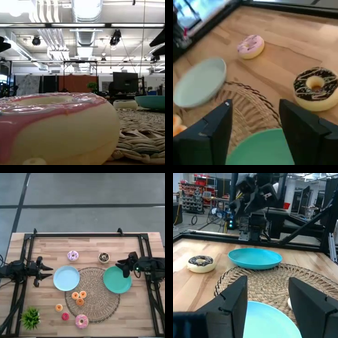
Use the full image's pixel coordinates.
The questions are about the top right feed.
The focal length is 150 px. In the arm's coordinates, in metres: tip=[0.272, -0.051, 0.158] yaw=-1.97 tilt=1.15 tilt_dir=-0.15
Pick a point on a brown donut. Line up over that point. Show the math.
Brown donut: pixel (318, 88)
Going straight down, the gripper lands at: (306, 160)
Error right in the image ≈ 0.050 m
Error up in the image ≈ 0.102 m
Image right, in the arm's axes = (cos(yaw), sin(yaw)) = (cos(-1.97), sin(-1.97)) = (-0.389, -0.921)
Image up, in the arm's axes = (-sin(yaw), cos(yaw)) = (0.921, -0.389)
Move = error right × image right + error up × image up = 0.050 × (-0.389, -0.921) + 0.102 × (0.921, -0.389) = (0.074, -0.086) m
New position = tip + move = (0.272, -0.051) + (0.074, -0.086) = (0.346, -0.137) m
Length of the move = √(0.074² + (-0.086)²) = 0.113 m
Lined up to begin with (within 0.02 m)? 0.113 ≥ 0.02, so no
